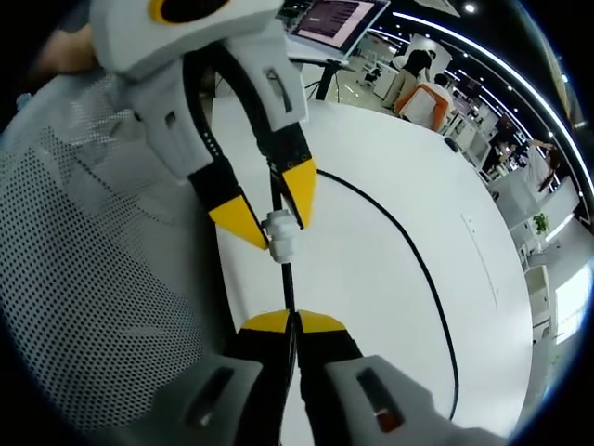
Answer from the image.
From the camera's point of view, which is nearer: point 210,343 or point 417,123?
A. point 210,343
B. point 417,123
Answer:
A.
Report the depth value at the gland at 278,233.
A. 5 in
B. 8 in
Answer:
A.
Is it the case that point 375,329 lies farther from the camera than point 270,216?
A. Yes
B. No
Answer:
A.
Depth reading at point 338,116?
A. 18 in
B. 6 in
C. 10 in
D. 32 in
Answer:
A.
